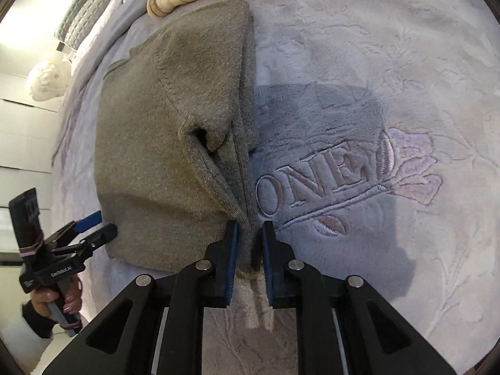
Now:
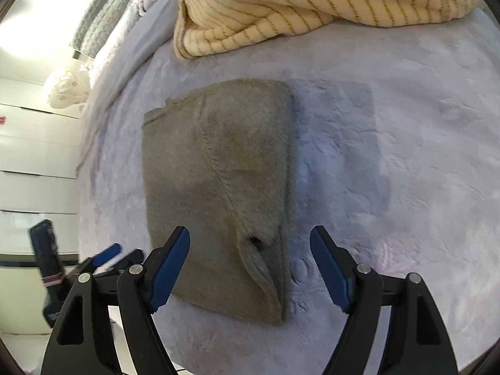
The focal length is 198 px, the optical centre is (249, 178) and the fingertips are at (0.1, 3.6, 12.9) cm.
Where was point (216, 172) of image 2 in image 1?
[161, 81]
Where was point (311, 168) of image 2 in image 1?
[272, 68]
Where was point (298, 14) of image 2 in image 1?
out of view
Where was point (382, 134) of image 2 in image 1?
[350, 28]
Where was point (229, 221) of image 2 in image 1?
[171, 127]
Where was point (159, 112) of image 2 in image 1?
[121, 61]
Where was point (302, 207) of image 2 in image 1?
[263, 112]
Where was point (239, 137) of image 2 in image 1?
[190, 40]
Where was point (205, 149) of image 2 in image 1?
[155, 65]
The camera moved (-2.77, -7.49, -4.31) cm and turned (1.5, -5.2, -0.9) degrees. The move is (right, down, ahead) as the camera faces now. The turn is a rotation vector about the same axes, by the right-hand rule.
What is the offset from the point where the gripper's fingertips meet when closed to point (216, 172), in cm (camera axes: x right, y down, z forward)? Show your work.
Match in image 1: (161, 81)
Lens distortion: too large to triangulate
Depth ~ 19.4 cm
Right of the camera = (x - centre x) * depth / focal length = (216 - 249) * 19.4 / 198 = -3.2 cm
Down from the camera = (y - centre y) * depth / focal length = (172 - 178) * 19.4 / 198 = -0.6 cm
From the fingertips = (right, down, depth) - fingertips = (-3.2, -0.6, 19.4) - (0.1, 3.6, 12.9) = (-3.3, -4.2, 6.5) cm
Between the fingers? no
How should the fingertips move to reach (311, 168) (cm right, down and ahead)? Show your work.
Match in image 1: (272, 68)
Lens distortion: too large to triangulate
Depth ~ 18.2 cm
Right of the camera ~ 5.9 cm
Down from the camera ~ -0.9 cm
From the fingertips = (right, down, depth) - fingertips = (5.9, -0.9, 18.2) - (0.1, 3.6, 12.9) = (5.8, -4.5, 5.3) cm
Between the fingers? no
